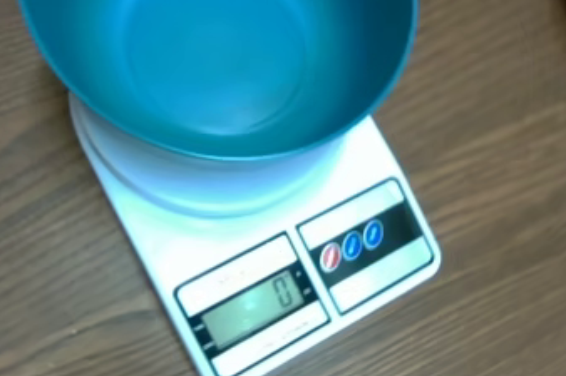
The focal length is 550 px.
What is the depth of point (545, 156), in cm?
36.5
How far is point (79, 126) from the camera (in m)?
0.276
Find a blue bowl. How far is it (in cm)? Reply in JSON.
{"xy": [230, 47], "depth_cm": 28.5}
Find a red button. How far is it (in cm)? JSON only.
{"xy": [330, 253], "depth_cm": 29.8}
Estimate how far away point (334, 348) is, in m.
0.309
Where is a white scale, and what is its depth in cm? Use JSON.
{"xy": [287, 241], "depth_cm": 29.2}
